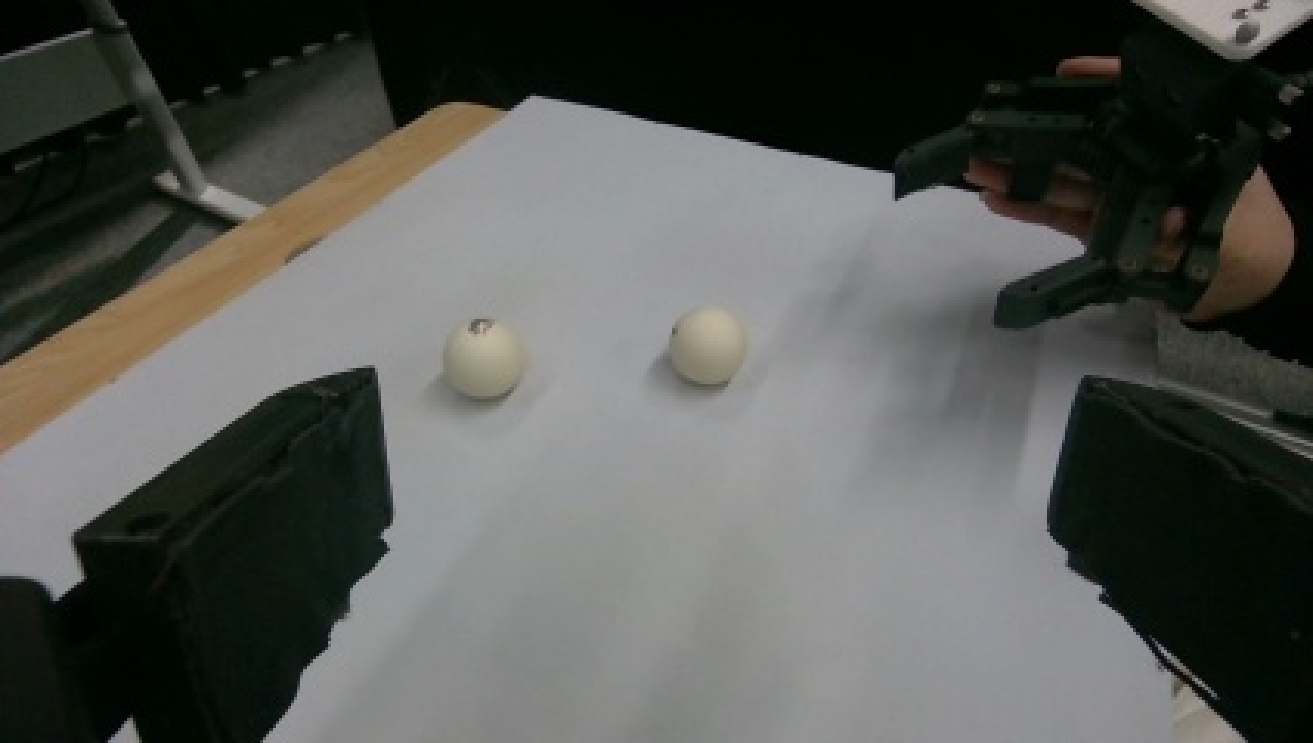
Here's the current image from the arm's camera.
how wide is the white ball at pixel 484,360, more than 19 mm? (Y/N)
Y
